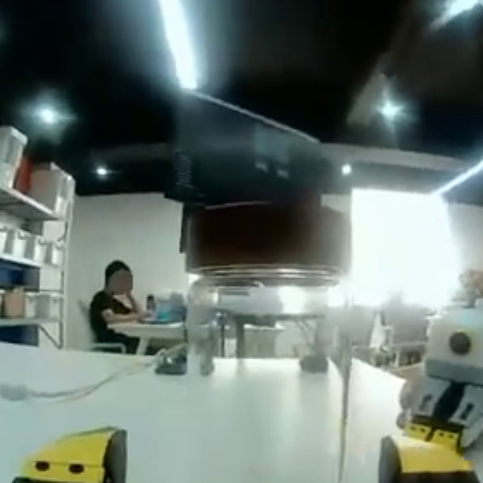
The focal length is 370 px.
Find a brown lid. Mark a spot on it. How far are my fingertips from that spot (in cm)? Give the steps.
Where the fingertips would meet: pixel (232, 424), depth ≈ 12.4 cm
Brown lid: pixel (304, 235), depth ≈ 14.4 cm
Ahead = object depth − fingertip depth = 14.4 − 12.4 = 2.0 cm
Right of the fingertips ≈ 2.8 cm
Down from the fingertips ≈ -7.0 cm
Straight-line distance = √(ahead² + right² + down²) = √(2.0² + 2.8² + (-7.0)²) = 7.8 cm
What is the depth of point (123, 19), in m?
2.02
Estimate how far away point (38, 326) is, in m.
3.25
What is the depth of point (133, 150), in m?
3.89
